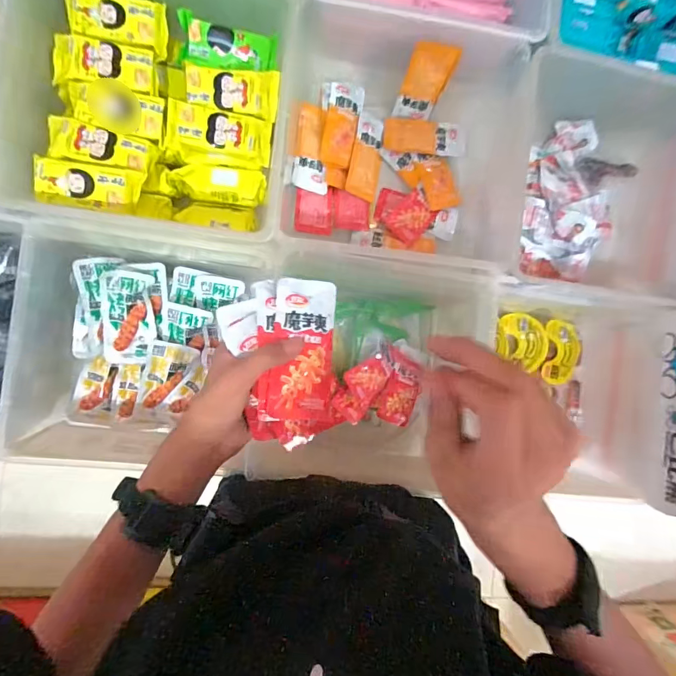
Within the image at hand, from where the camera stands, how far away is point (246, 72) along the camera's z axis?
49.8 cm

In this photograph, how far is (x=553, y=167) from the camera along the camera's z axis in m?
0.611

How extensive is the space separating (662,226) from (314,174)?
1.698ft

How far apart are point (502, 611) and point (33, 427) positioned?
0.631m

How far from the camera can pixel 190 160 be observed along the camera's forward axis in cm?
54.2

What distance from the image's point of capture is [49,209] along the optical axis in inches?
19.05

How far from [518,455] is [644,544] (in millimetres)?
2244

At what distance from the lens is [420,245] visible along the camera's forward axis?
619 millimetres

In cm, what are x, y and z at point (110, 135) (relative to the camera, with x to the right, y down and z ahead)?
(-26.0, -23.1, 48.3)

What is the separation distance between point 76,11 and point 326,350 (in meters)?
0.474

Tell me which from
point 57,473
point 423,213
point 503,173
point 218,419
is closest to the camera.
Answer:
point 218,419

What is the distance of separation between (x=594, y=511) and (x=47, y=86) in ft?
7.941

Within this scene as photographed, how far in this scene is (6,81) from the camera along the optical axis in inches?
17.09

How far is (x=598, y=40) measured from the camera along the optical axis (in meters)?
0.536

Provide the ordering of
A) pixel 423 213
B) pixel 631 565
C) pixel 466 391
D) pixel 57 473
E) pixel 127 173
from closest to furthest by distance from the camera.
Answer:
pixel 466 391
pixel 127 173
pixel 423 213
pixel 57 473
pixel 631 565

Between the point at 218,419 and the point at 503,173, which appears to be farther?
the point at 503,173

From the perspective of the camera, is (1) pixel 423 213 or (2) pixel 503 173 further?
(1) pixel 423 213

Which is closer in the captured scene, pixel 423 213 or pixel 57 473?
pixel 423 213

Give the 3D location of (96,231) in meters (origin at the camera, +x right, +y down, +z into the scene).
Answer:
(-0.316, -0.140, 0.555)

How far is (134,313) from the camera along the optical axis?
0.598m

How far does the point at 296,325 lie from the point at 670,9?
0.653 meters

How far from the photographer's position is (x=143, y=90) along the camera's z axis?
493 millimetres

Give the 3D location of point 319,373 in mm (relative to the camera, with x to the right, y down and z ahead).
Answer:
(-17, 32, 375)
